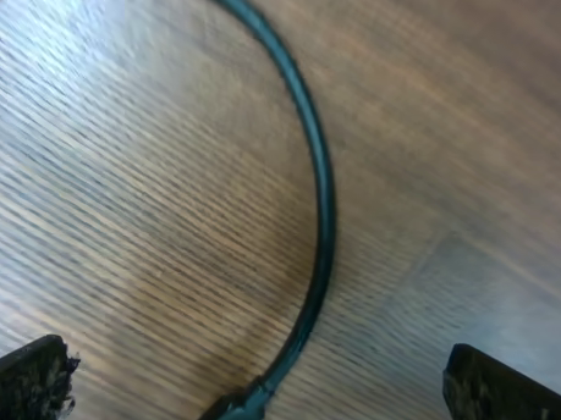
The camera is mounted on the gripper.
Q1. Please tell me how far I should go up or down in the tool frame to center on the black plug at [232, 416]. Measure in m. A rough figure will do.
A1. down: 0.04 m

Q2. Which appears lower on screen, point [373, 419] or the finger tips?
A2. point [373, 419]

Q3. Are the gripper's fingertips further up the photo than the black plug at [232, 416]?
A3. yes

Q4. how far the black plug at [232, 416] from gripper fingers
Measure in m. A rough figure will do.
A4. 0.04 m

